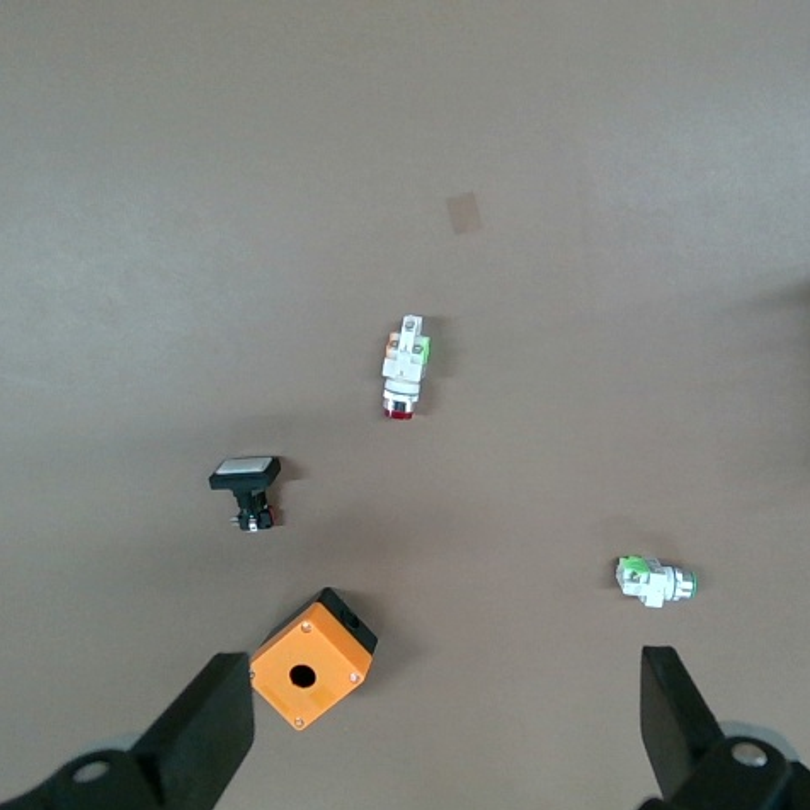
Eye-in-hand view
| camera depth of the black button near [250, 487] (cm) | 53 |
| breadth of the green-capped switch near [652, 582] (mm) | 38 |
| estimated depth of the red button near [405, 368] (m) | 0.51 |
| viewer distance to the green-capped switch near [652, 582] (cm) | 54 |
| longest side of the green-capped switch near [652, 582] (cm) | 7 |
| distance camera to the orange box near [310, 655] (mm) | 526 |
